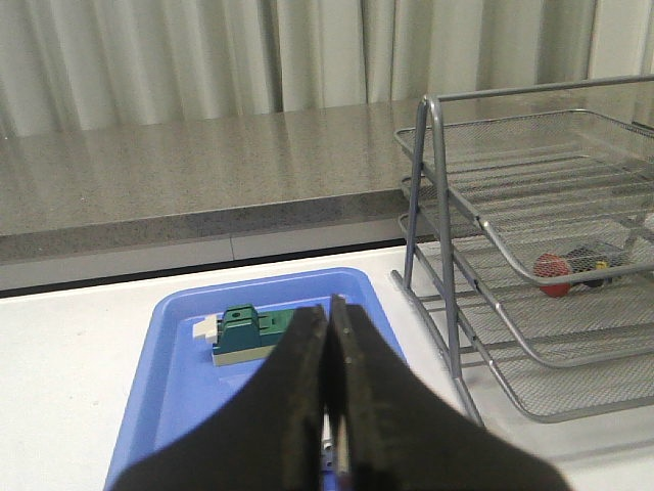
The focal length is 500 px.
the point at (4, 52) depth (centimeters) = 108.8
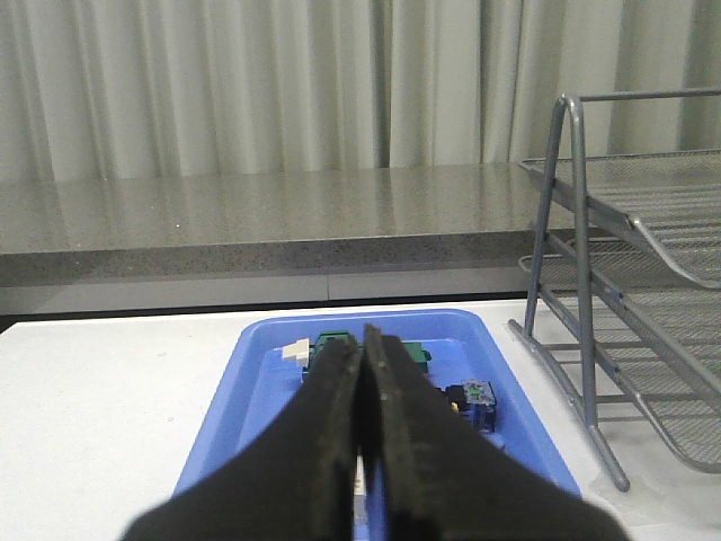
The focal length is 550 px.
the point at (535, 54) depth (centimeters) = 118.6
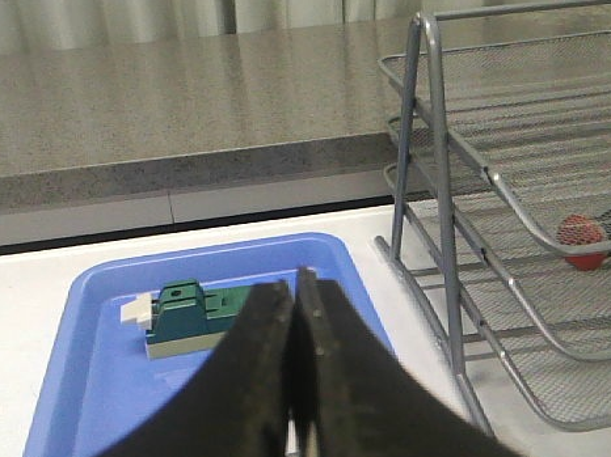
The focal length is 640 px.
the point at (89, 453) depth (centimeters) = 46.6
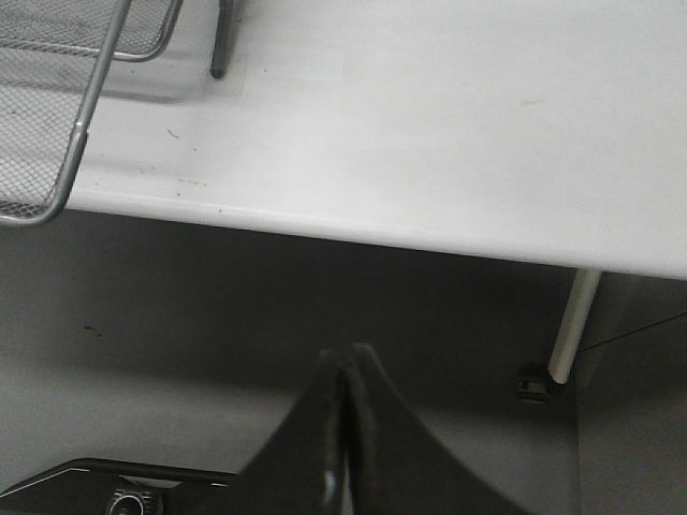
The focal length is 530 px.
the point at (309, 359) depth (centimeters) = 107.7
